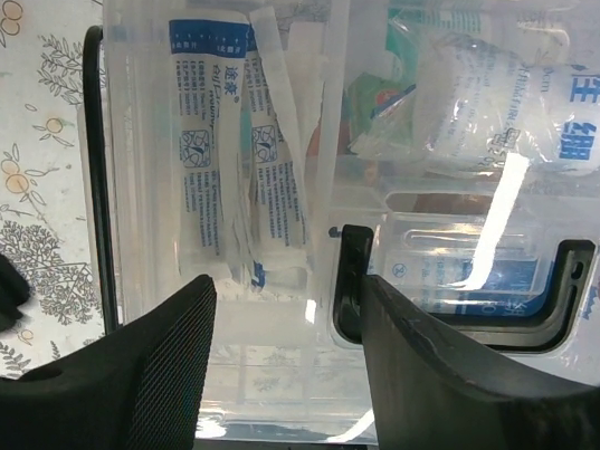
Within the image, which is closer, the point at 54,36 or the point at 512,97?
the point at 512,97

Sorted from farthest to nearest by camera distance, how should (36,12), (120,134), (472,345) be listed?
(36,12) > (120,134) > (472,345)

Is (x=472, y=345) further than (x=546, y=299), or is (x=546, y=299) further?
(x=546, y=299)

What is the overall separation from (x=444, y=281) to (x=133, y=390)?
105 millimetres

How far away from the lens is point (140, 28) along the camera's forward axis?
0.127 metres

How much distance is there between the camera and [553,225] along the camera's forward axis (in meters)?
0.153

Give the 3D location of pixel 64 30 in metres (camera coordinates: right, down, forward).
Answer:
(-0.117, -0.097, 0.236)

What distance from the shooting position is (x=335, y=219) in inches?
5.67

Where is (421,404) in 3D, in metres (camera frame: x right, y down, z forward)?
(0.020, 0.029, 0.079)

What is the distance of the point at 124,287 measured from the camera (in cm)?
15.3

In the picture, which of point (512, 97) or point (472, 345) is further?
point (512, 97)

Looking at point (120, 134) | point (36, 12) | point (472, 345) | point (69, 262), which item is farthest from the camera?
point (69, 262)

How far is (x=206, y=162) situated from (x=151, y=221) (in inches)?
1.01

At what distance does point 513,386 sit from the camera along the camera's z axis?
2.60 inches

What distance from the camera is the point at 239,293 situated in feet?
0.505

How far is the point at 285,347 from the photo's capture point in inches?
6.55

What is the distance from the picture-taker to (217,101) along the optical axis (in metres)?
0.132

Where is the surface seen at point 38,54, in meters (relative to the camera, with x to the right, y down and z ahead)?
(-0.132, -0.086, 0.239)

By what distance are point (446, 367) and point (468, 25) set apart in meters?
0.097

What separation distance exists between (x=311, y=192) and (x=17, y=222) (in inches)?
8.30

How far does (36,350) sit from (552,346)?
29.5 cm

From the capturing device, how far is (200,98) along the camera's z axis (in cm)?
13.2
